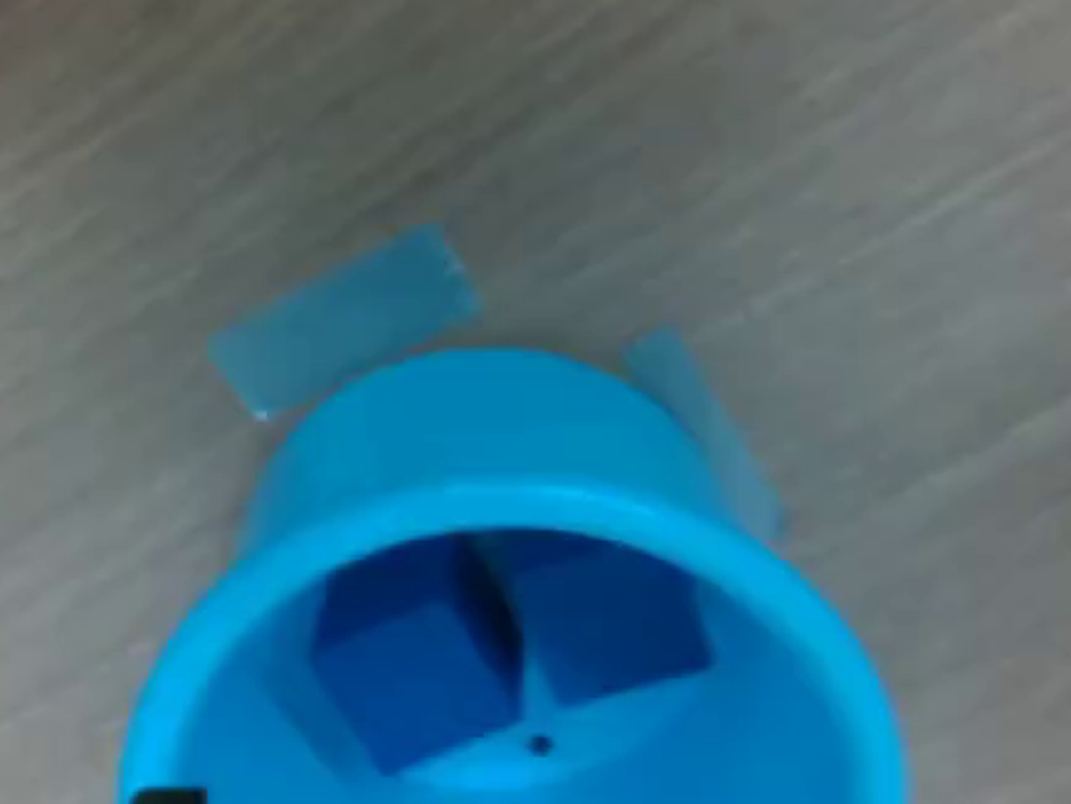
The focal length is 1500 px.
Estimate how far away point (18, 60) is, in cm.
23.8
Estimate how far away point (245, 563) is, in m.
0.182
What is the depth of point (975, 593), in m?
0.260
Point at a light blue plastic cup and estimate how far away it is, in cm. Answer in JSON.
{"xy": [746, 778], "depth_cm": 22.9}
